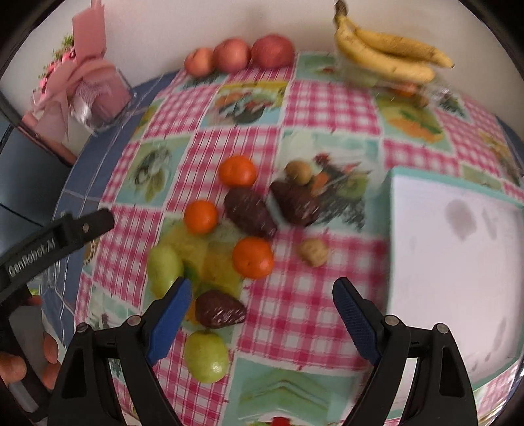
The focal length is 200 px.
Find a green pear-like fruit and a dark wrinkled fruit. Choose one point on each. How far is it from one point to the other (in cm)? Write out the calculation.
Green pear-like fruit: at (206, 357), depth: about 13.2 cm
Dark wrinkled fruit: at (244, 207), depth: about 17.2 cm
Offset in the image plane: about 12.4 cm
Depth offset = 17.2 - 13.2 = 4.0 cm
Straight-line distance = sqrt(offset in the image plane^2 + depth offset^2) = sqrt(12.4^2 + 4.0^2) = 13.0 cm
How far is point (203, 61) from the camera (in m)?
0.286
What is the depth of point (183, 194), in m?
0.227
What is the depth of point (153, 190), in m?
0.242
